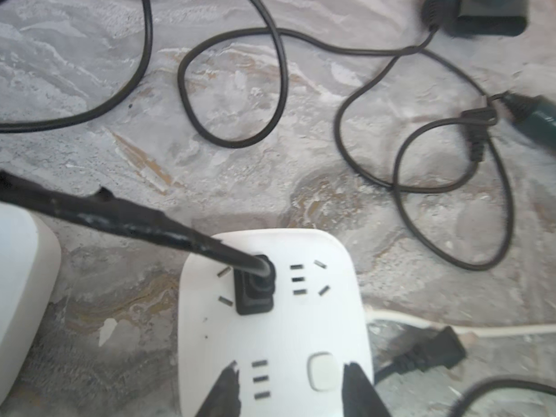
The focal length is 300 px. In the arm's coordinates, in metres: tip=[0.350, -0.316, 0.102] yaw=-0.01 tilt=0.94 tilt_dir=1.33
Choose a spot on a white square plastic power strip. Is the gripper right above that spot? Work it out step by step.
White square plastic power strip: at (291, 345)
Where the gripper would land: (258, 371)
Offset right in the image ≈ 0.016 m
Offset up in the image ≈ 0.010 m
Image right, in the arm's axes = (cos(yaw), sin(yaw)) = (cos(-0.01), sin(-0.01)) = (1.000, -0.010)
Image up, in the arm's axes = (-sin(yaw), cos(yaw)) = (0.010, 1.000)
Move = offset right · image right + offset up · image up = 0.016 · (1.000, -0.010) + 0.010 · (0.010, 1.000) = (0.016, 0.010) m
New position = tip + move = (0.350, -0.316) + (0.016, 0.010) = (0.366, -0.306) m
Distance to move = √(0.016² + 0.010²) = 0.019 m
Lined up (within 0.02 m)? 0.019 < 0.02, so yes
